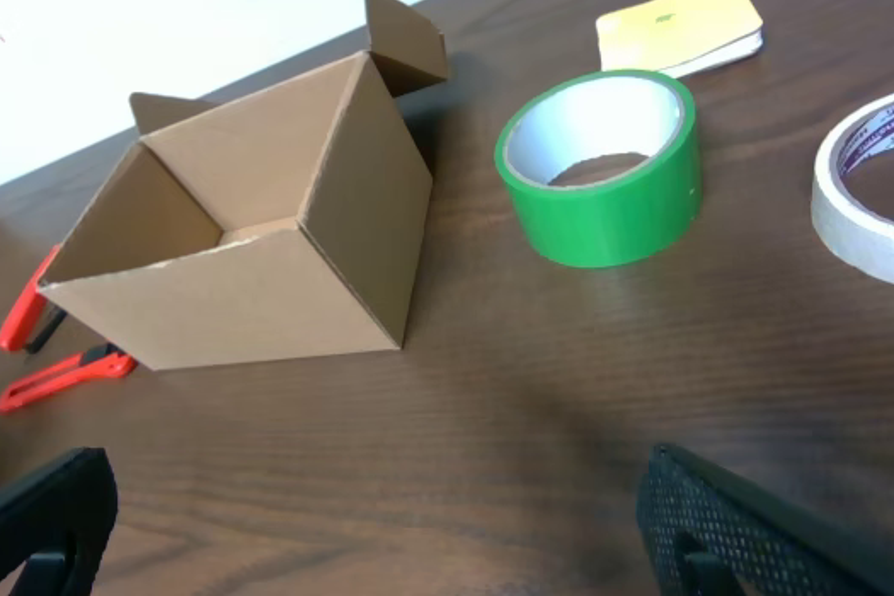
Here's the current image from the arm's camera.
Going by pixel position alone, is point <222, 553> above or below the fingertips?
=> below
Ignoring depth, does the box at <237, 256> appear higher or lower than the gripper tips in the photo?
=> higher
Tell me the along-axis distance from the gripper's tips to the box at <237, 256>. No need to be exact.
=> ~0.16 m
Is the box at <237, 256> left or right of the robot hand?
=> left
